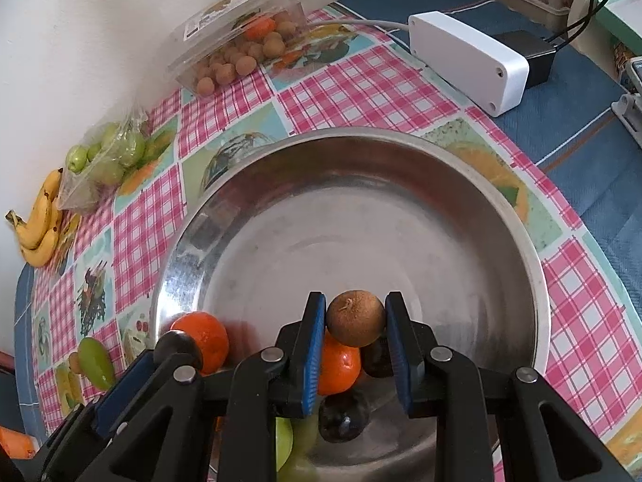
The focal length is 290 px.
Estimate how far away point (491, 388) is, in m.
0.067
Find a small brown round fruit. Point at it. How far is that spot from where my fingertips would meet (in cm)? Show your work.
Where the fingertips would meet: at (354, 306), depth ≈ 12.9 cm
Small brown round fruit: at (355, 318), depth ≈ 10.9 cm
Forward = object depth - fingertip depth = 10.9 - 12.9 = -2.0 cm
Right of the fingertips ≈ 0.0 cm
Down from the fingertips ≈ -0.1 cm
Distance = √(forward² + right² + down²) = √((-2.0)² + 0.0² + (-0.1)²) = 2.0 cm
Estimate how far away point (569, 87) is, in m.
0.183
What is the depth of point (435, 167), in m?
0.149
